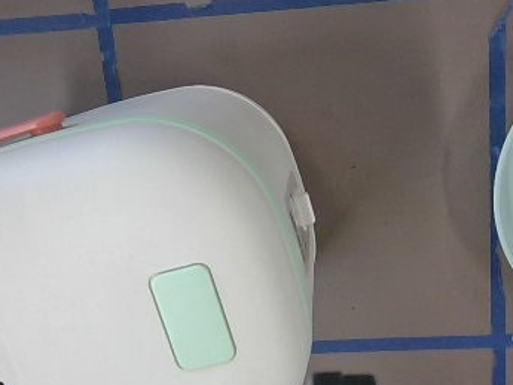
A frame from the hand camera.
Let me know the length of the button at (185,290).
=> 44 millimetres
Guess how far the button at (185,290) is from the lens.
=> 277 millimetres
